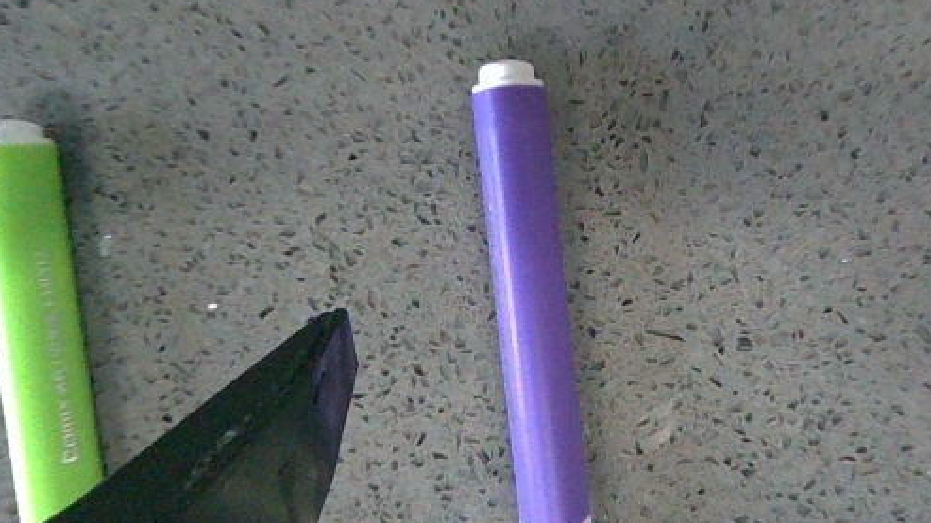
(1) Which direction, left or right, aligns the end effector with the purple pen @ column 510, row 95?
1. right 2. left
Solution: 2
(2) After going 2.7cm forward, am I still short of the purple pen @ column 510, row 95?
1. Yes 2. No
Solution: 1
